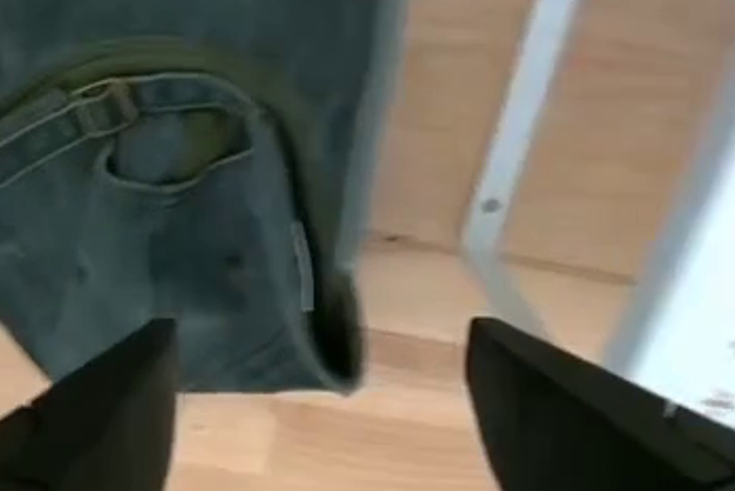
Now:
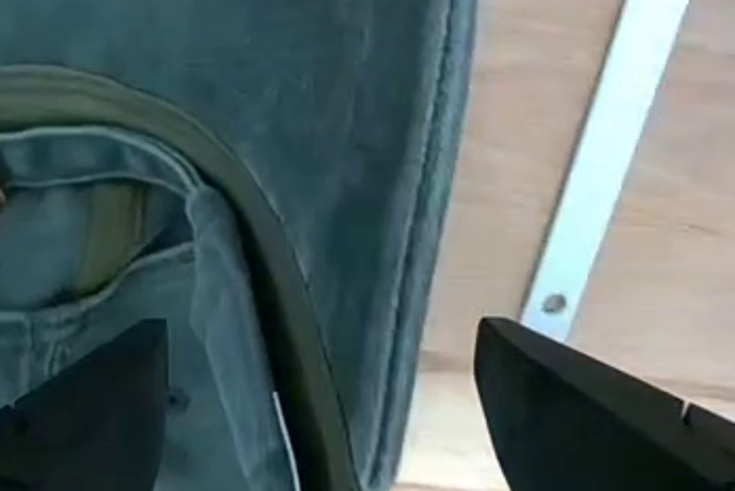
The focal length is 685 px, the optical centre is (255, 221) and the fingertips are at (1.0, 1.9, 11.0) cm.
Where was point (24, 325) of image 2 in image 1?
[149, 193]
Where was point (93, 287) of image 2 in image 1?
[189, 176]
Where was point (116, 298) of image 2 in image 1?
[202, 184]
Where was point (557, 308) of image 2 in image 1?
[494, 209]
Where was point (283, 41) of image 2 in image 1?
[307, 25]
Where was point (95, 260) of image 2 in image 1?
[190, 159]
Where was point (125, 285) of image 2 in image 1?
[207, 177]
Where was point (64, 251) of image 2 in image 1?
[172, 151]
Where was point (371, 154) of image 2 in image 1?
[351, 90]
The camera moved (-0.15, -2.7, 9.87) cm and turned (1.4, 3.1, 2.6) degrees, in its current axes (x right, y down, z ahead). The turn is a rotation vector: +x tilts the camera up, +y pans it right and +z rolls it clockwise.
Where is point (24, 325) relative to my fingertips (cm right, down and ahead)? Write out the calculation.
Match in image 1: (149, 193)
Lens distortion: small
With the camera's turn undone = (149, 193) rotated by (-1.4, -3.1, -2.6) degrees = (110, 215)
Disparity in y = 215 - 325 = -110 px
Pixels from centre = 215 - 221 = -6 px
Depth = (focal length * move down - pixels from centre * move ahead) / disparity = (685 * (-2.7) - (-6) * 9.87) / (-110) = (-1849.5 - (-59.22)) / (-110) = -1790.28 / (-110) = 16.3 cm
Right of the camera = (x - centre x) * depth / focal length = (24 - 255) * 16.3 / 685 = -5.5 cm
Down from the camera = (y - centre y) * depth / focal length = (325 - 221) * 16.3 / 685 = 2.5 cm
Offset = (right, down, depth) - fingertips = (-5.5, 2.5, 16.3) - (1.0, 1.9, 11.0) = (-6.5, 0.6, 5.3) cm
Between the fingers? no
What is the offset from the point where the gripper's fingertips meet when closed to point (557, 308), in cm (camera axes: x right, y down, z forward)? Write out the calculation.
Match in image 1: (494, 209)
Lens distortion: small
With the camera's turn undone = (494, 209) rotated by (-1.4, -3.1, -2.6) degrees = (453, 216)
Disparity in x = 453 - 557 = -104 px
Pixels from centre = 453 - 255 = 198 px
Depth = (focal length * move right - pixels from centre * move ahead) / disparity = (685 * (-0.15) - 198 * 9.87) / (-104) = (-102.75 - 1954.26) / (-104) = -2057.01 / (-104) = 19.8 cm
Right of the camera = (x - centre x) * depth / focal length = (557 - 255) * 19.8 / 685 = 8.7 cm
Down from the camera = (y - centre y) * depth / focal length = (308 - 221) * 19.8 / 685 = 2.5 cm
Offset = (right, down, depth) - fingertips = (8.7, 2.5, 19.8) - (1.0, 1.9, 11.0) = (7.7, 0.6, 8.8) cm
Between the fingers? no
